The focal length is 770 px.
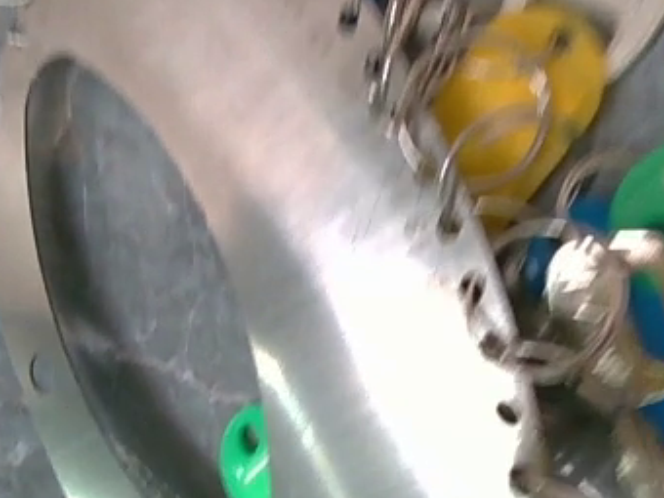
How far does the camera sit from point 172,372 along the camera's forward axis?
0.561 feet

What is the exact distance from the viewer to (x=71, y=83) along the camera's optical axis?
0.600 feet

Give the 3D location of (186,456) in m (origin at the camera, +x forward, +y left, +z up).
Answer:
(0.169, 0.031, -0.045)

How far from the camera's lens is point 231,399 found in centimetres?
16.1

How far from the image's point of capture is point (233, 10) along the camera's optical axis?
5.46 inches

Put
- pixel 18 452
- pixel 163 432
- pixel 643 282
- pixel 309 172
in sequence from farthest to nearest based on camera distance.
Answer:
pixel 18 452 > pixel 163 432 > pixel 309 172 > pixel 643 282

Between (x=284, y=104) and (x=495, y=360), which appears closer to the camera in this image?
(x=495, y=360)

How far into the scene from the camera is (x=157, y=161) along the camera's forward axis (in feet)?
0.554

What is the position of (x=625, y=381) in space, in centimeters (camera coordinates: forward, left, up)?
(10.4, -4.2, -1.9)

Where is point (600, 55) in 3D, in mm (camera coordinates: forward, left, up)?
(110, -40, 29)

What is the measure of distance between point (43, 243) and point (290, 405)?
0.081 metres

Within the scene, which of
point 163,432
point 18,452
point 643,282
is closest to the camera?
point 643,282

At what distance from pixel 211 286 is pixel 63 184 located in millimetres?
51

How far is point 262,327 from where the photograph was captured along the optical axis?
0.139 meters

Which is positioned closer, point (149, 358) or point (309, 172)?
point (309, 172)

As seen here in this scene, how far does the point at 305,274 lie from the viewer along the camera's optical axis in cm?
13.1

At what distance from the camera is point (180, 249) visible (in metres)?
0.167

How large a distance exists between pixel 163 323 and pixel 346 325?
60 mm

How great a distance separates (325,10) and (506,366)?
2.54 inches

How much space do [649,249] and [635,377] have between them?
0.018m

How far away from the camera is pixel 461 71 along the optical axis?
0.117 metres
